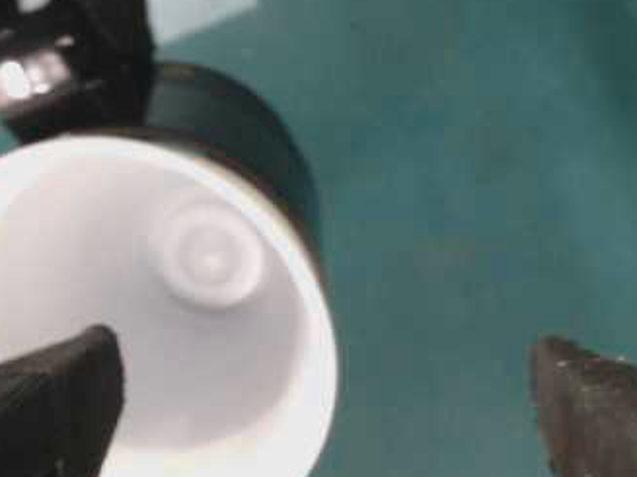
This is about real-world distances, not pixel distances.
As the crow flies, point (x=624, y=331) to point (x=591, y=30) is 8.4 centimeters.
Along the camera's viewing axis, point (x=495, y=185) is 35.3 centimeters out.
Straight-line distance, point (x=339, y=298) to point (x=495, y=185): 5.4 centimeters.
